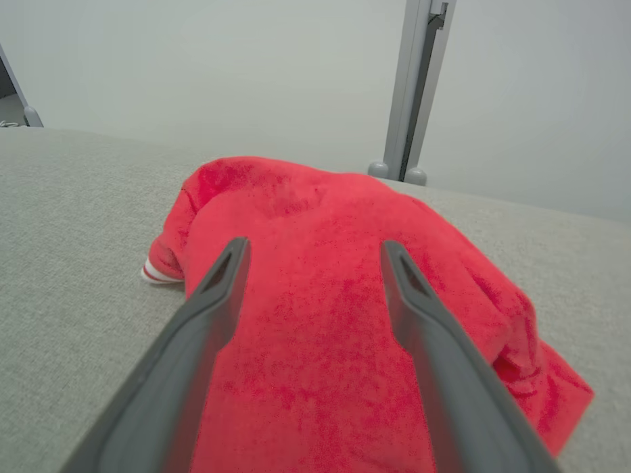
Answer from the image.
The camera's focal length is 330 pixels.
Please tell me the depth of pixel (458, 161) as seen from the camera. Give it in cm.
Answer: 58.5 cm
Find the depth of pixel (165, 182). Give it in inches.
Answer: 12.8 in
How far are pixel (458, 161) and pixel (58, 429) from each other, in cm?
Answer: 61.6 cm
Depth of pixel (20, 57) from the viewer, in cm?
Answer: 78.5 cm
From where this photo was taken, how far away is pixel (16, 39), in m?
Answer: 0.754 m
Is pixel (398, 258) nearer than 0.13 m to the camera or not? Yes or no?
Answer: yes
